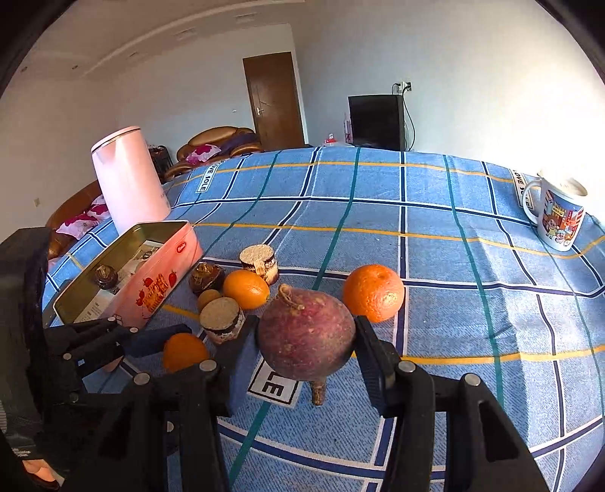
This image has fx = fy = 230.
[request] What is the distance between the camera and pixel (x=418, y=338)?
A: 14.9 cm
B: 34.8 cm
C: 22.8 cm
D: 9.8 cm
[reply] A
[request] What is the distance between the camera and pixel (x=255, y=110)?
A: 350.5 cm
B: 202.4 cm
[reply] A
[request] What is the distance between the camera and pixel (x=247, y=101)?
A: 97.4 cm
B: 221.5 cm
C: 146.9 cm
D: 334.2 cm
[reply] D
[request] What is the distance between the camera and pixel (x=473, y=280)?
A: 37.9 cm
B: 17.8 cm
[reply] B
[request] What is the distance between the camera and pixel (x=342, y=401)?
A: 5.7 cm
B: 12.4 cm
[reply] B
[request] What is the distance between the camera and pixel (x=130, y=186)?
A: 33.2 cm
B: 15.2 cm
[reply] A
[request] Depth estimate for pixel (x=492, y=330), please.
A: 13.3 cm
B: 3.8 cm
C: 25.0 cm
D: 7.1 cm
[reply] A
